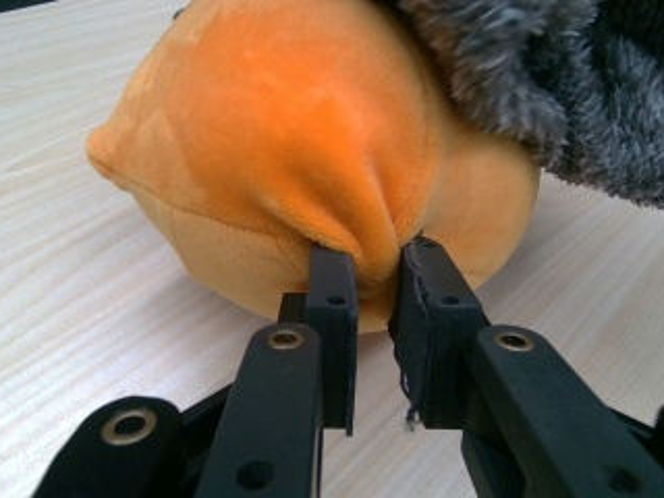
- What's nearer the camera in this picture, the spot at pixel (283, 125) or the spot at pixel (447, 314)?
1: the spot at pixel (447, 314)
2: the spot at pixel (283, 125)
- 1
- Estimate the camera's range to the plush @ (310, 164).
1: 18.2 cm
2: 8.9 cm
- 2
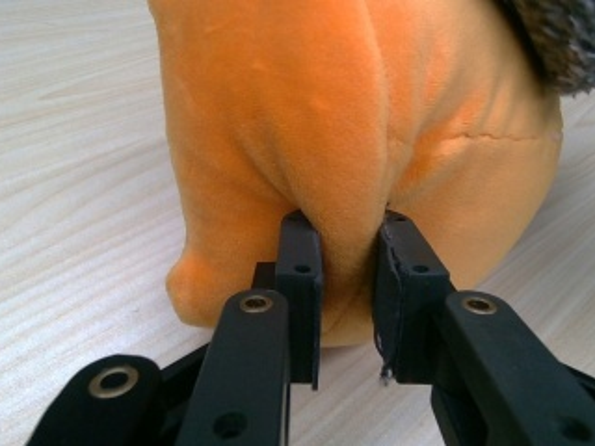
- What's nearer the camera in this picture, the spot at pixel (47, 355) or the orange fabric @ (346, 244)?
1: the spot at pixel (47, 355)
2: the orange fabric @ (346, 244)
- 2
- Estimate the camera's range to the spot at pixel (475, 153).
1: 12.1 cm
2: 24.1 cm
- 1
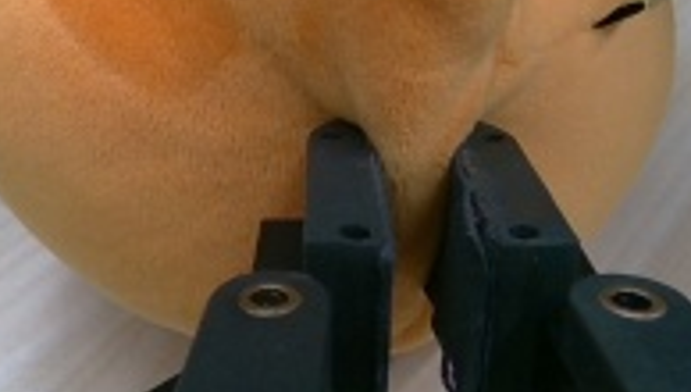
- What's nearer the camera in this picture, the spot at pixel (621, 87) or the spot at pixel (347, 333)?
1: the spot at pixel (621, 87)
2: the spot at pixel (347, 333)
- 2
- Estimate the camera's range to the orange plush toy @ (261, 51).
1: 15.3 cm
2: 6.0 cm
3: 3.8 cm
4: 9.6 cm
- 4
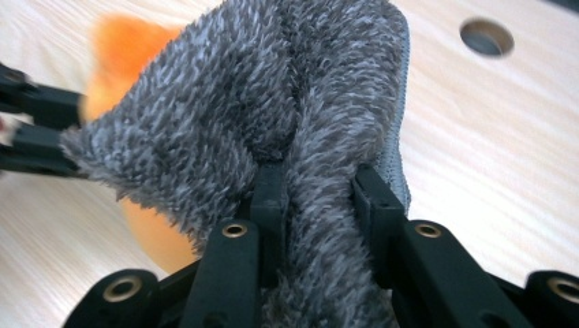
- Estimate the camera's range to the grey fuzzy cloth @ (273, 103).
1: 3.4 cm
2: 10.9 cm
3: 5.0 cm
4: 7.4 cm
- 2
